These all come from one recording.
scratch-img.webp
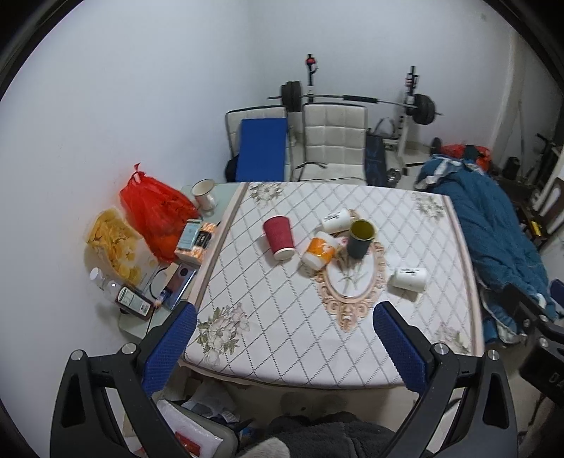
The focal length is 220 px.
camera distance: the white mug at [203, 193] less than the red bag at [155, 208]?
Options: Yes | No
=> No
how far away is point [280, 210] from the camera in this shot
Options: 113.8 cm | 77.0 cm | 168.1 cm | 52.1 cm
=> 77.0 cm
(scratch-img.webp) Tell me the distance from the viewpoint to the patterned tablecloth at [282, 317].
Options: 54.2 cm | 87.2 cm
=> 54.2 cm
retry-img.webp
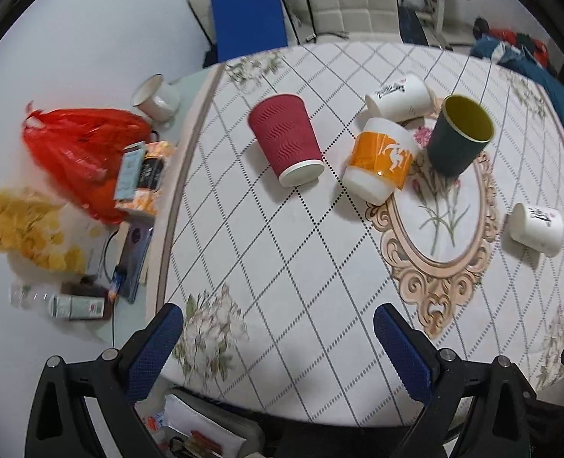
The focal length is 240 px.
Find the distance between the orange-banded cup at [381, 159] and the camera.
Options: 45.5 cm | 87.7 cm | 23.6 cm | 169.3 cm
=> 23.6 cm
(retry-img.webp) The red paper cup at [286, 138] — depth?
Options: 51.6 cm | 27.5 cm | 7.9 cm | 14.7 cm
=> 27.5 cm
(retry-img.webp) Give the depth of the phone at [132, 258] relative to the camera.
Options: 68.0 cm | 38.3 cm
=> 38.3 cm
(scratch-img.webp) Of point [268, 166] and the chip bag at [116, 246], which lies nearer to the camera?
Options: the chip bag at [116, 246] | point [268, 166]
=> the chip bag at [116, 246]
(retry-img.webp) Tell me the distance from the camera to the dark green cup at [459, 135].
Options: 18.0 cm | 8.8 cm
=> 18.0 cm
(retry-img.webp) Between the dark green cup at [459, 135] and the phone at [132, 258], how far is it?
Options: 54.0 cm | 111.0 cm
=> 54.0 cm
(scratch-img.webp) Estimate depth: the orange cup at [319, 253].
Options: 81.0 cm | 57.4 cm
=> 57.4 cm
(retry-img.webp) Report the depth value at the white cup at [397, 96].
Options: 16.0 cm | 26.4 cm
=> 26.4 cm
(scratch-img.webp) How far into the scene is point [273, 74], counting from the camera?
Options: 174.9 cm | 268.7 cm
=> 174.9 cm
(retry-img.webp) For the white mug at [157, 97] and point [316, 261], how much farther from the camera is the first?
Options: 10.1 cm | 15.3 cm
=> 10.1 cm
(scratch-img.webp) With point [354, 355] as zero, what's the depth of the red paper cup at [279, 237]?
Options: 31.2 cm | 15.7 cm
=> 15.7 cm
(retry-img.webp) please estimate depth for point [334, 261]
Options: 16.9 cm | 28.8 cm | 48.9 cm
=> 28.8 cm
